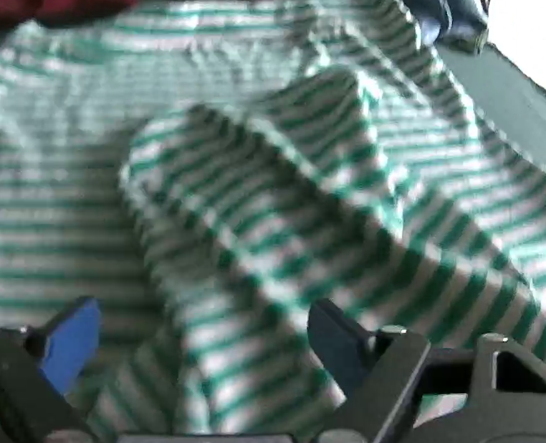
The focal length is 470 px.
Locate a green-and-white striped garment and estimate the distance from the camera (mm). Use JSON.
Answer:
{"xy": [82, 167], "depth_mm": 301}

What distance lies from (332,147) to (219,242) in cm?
11.9

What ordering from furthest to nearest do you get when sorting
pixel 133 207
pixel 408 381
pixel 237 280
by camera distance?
1. pixel 133 207
2. pixel 237 280
3. pixel 408 381

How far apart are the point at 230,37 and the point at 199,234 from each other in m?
0.287

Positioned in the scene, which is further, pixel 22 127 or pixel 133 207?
pixel 22 127

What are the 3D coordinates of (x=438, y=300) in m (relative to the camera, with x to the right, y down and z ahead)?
(0.088, 0.042, 0.232)

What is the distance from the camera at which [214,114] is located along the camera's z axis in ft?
1.107

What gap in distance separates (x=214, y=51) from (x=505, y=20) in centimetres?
79.7

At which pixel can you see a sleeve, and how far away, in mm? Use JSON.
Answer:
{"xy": [257, 179], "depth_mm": 291}

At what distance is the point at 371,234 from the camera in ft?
0.831

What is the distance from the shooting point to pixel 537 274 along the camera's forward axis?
0.278 m

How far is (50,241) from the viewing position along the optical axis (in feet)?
0.830

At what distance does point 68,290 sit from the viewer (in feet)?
0.762

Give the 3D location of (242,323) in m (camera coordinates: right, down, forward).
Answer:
(-0.013, 0.046, 0.206)

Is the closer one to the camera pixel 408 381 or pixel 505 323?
pixel 408 381

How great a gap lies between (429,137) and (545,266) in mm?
153

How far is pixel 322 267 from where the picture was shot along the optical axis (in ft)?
0.785

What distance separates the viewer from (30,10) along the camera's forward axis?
1.390 feet

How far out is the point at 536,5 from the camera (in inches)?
34.87
